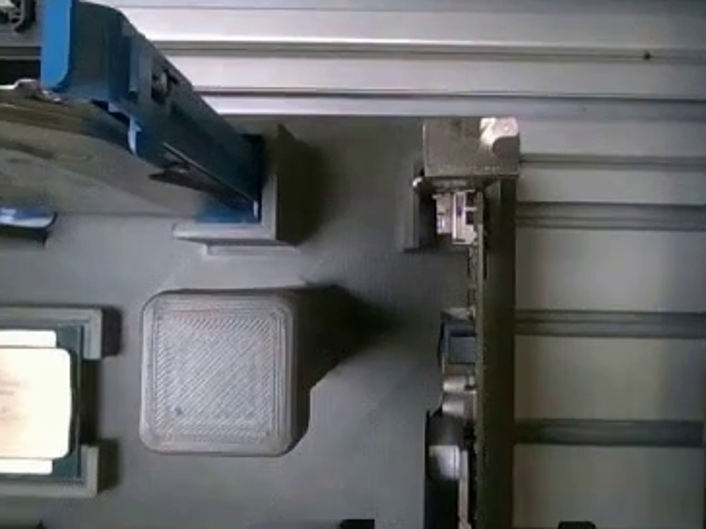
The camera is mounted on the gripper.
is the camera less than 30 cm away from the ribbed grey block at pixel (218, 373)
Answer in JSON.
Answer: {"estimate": true}
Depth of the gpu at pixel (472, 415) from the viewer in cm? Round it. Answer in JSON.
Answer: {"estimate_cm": 20}
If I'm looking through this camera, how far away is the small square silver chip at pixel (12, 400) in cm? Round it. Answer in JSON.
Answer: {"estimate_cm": 27}
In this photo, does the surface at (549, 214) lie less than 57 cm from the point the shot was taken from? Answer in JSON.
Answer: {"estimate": true}
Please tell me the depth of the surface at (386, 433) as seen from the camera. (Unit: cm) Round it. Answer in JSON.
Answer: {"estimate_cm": 27}
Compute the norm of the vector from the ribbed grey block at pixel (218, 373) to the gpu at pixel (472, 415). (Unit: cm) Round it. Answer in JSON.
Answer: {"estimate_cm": 9}
